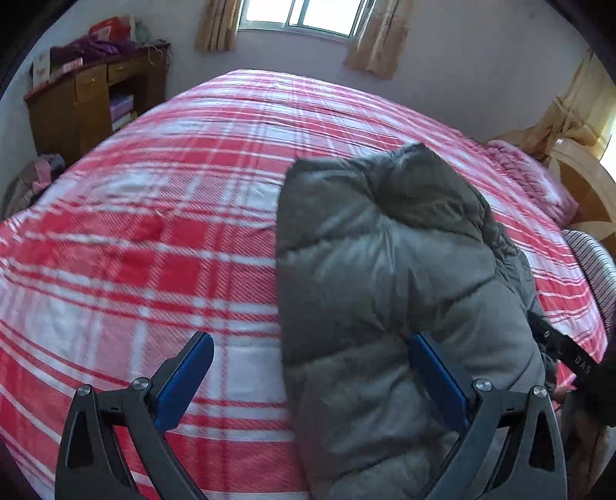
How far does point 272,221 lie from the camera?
210mm

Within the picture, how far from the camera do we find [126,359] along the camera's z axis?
10.7cm

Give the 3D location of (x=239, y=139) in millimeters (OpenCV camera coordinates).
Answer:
(-101, -181, 296)

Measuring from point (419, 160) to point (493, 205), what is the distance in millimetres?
425

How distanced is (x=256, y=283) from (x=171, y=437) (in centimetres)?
12.2

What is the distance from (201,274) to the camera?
161 millimetres

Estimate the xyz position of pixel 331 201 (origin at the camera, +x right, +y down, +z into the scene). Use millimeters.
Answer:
(13, -40, 145)

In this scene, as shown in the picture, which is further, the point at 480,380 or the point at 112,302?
the point at 112,302

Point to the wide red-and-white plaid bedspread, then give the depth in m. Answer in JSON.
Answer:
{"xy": [162, 246], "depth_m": 0.164}

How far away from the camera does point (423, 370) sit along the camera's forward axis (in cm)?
8.9

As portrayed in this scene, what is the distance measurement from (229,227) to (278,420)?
0.15m

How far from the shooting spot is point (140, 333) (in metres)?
0.12

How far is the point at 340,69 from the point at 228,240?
2045 mm

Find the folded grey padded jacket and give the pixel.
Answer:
(389,292)

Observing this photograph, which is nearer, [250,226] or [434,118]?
[250,226]

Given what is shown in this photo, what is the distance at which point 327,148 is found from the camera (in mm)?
338

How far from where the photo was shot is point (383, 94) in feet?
5.21

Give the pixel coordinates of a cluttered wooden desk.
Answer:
(89,104)

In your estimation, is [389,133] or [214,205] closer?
[214,205]

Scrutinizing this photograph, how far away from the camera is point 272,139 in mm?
317
